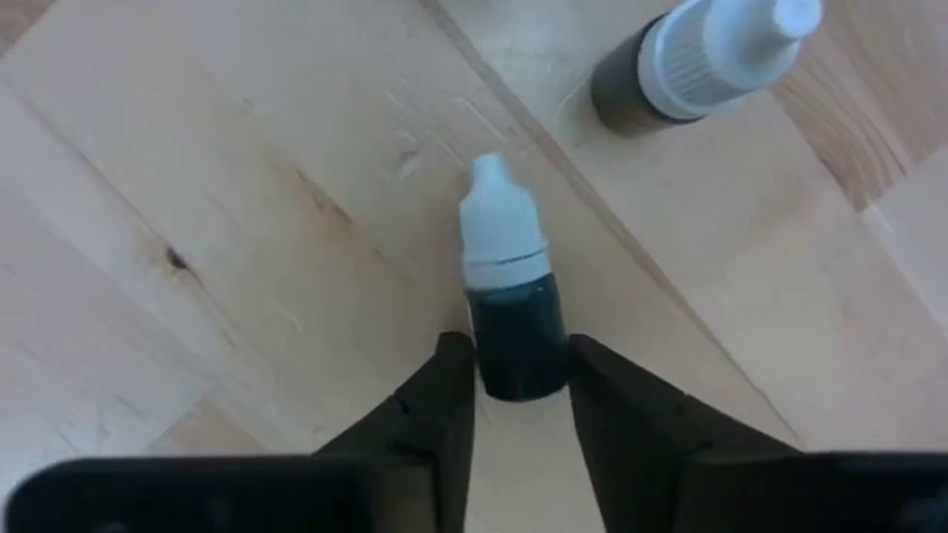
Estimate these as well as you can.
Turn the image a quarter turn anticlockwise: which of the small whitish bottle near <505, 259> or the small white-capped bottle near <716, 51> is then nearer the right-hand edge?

the small whitish bottle

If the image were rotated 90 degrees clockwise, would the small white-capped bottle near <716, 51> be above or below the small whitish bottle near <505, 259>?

below

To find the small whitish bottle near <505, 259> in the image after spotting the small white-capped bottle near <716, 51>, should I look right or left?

left

